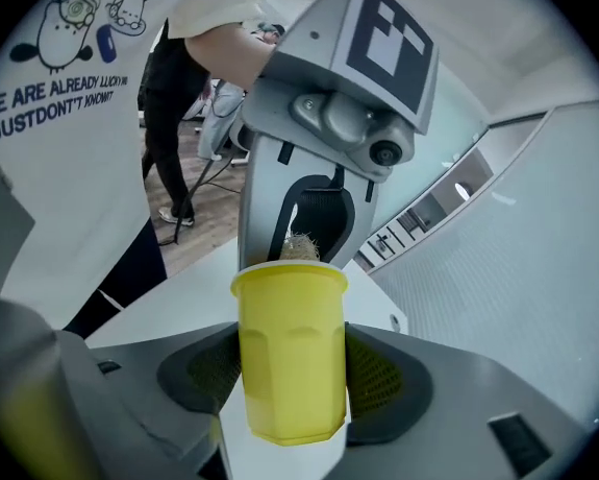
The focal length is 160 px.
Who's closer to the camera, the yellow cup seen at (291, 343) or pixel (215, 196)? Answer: The yellow cup seen at (291, 343)
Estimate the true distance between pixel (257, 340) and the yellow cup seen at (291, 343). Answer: 16 mm
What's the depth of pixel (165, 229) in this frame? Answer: 852 mm
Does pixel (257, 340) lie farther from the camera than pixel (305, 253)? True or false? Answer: False
